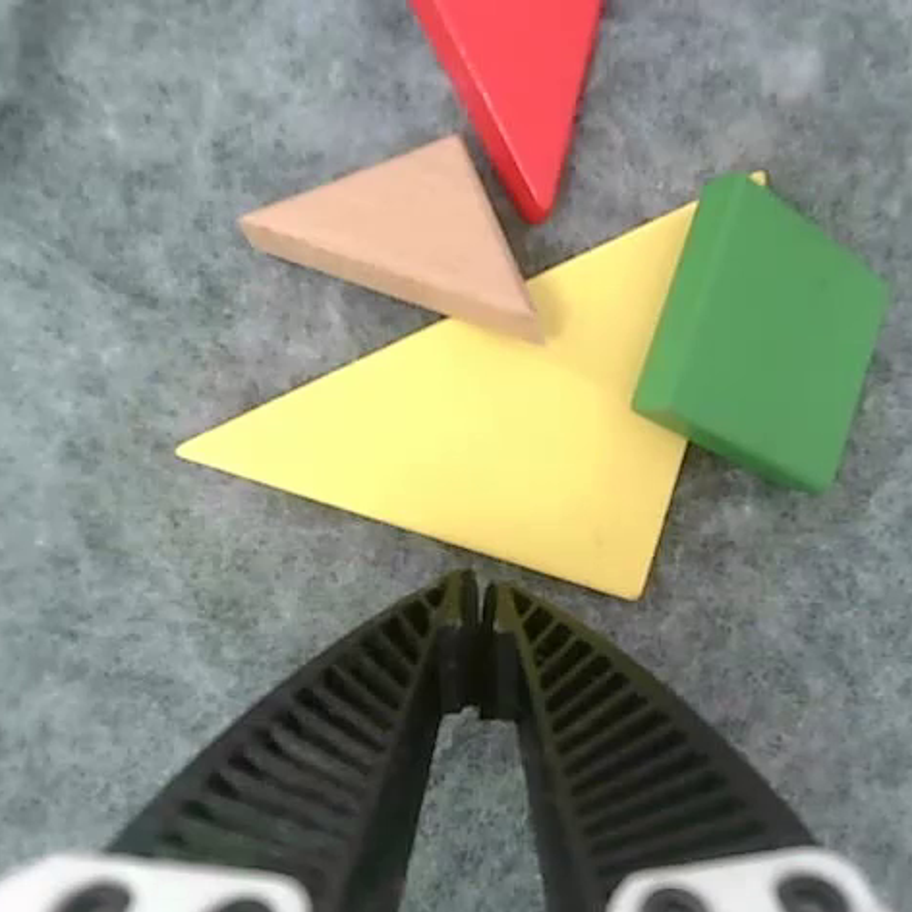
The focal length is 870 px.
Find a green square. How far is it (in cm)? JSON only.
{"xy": [760, 333], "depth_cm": 12.4}
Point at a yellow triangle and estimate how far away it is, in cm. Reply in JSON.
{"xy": [472, 437], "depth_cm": 12.7}
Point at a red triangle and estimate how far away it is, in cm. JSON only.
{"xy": [520, 68], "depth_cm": 12.8}
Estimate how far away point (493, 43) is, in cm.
12.7
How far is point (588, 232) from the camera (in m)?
0.134
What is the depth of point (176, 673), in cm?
12.8
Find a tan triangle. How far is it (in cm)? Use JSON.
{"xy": [397, 234], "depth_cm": 12.2}
